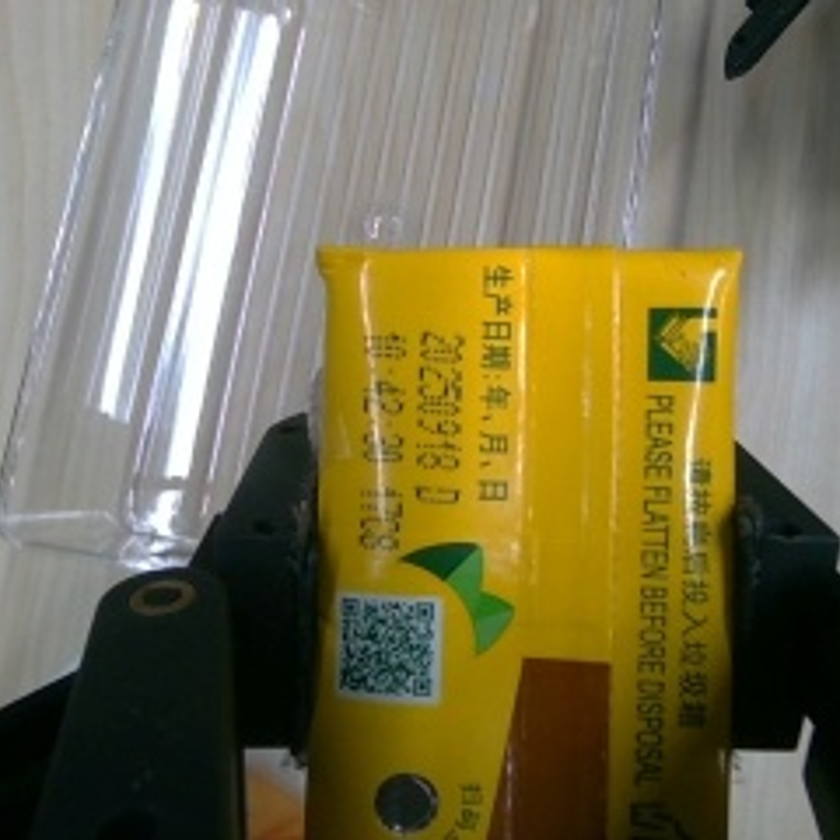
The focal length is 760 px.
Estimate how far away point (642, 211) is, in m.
0.29
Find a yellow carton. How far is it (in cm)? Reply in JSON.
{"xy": [530, 404], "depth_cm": 7.8}
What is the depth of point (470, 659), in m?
0.08
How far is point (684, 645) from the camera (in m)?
0.08
